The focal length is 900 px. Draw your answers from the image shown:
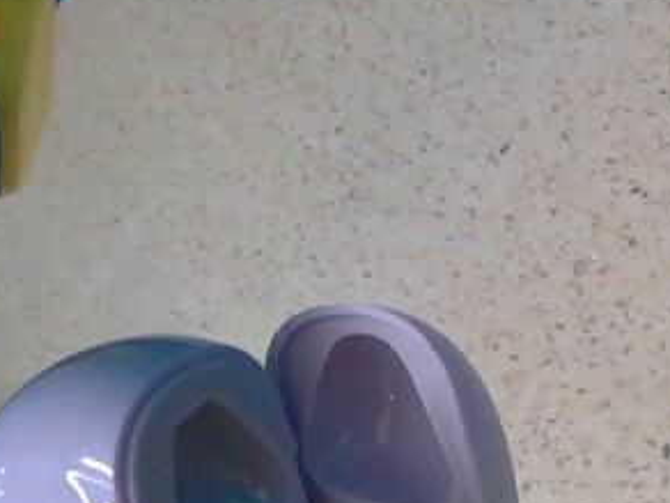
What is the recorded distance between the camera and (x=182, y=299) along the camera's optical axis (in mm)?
453

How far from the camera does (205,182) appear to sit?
472 mm

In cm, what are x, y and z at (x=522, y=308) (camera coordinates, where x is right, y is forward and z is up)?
(6.8, 32.1, -2.1)

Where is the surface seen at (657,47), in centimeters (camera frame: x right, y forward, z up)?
(11.8, 31.7, 7.5)

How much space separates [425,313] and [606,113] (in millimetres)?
103

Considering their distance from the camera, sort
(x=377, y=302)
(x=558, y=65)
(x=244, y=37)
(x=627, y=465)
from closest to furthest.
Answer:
1. (x=627, y=465)
2. (x=558, y=65)
3. (x=377, y=302)
4. (x=244, y=37)

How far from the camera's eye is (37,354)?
0.523 meters

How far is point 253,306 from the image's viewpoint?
41.7 centimetres

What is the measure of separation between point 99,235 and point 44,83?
1.340 ft

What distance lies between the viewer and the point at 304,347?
0.349 ft

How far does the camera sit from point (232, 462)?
0.102m

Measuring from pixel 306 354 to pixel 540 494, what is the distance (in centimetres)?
21.2

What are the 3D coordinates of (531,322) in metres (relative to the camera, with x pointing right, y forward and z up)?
(0.070, 0.316, -0.026)

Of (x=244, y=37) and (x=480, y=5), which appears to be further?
(x=244, y=37)

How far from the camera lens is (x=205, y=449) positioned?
100 mm

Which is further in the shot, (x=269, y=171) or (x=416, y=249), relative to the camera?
(x=269, y=171)

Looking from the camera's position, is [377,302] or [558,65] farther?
[377,302]

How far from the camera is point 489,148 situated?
35.5 centimetres

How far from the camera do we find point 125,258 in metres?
0.496

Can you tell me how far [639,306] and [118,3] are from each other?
0.419m

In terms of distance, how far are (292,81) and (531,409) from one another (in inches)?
8.63

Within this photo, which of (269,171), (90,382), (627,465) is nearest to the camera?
(90,382)

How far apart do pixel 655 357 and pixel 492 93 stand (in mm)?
135
